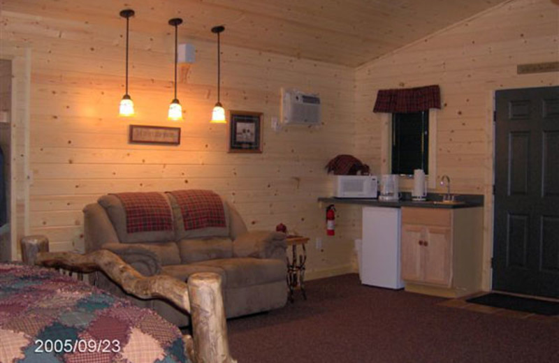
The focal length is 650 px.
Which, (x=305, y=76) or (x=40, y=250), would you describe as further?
(x=305, y=76)

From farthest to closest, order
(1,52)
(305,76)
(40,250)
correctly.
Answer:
(305,76) > (1,52) > (40,250)

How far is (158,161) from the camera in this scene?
5.66 m

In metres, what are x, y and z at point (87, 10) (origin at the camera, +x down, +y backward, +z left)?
(-1.31, -4.95, 1.47)

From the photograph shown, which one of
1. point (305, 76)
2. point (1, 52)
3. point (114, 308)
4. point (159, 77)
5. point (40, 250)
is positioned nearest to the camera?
point (114, 308)

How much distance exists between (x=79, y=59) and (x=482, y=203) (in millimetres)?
3966

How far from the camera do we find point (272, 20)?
5781 millimetres

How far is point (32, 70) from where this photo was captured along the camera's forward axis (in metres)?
4.89

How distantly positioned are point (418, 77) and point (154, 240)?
11.3ft

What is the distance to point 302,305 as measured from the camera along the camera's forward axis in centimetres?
570

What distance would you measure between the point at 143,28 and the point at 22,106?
3.99 ft

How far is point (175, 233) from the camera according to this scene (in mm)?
5289

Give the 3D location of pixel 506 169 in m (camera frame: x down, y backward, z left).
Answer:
(-0.11, -6.21, -2.18)

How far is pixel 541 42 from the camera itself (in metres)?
6.03

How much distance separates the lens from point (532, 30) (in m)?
6.07

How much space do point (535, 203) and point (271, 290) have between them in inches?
105

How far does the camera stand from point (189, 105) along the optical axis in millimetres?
5875

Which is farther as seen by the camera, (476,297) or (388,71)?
(388,71)

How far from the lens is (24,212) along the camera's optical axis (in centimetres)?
486

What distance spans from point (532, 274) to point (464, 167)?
1.22 metres

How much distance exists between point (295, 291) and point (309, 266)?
0.67 meters

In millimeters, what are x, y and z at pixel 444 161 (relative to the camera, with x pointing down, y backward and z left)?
(-205, -6656, -1693)
